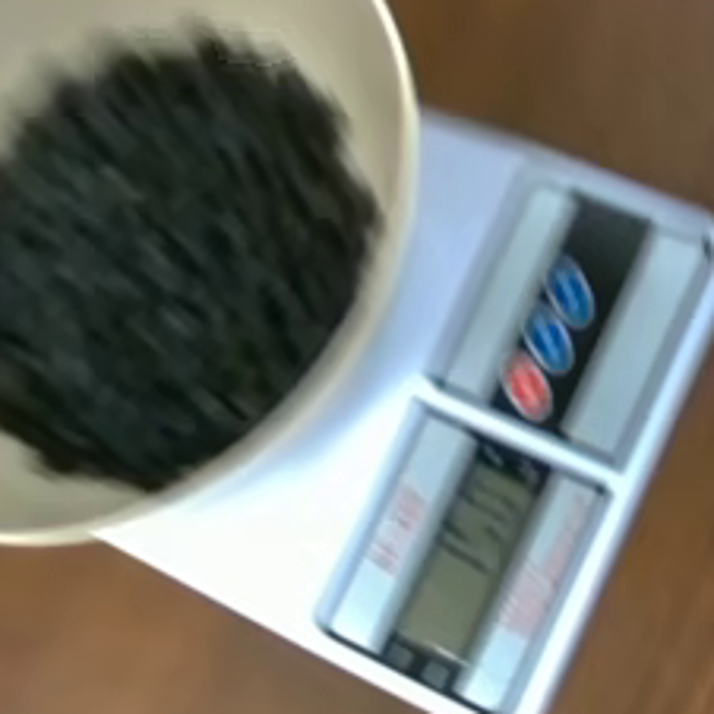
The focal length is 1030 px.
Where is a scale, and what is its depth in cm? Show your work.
Pixel: (412, 538)
Edges: (310, 648), (563, 156)
Size in pixels = sqrt((563 - 310)^2 + (648 - 156)^2) = 553 px
True size: about 15.2 cm
Distance = focal length * true size / size in pixels = 1030 * 15.2 / 553 = 28.3 cm
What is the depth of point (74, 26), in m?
0.285
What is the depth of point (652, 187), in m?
0.298
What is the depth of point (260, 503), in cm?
28.4
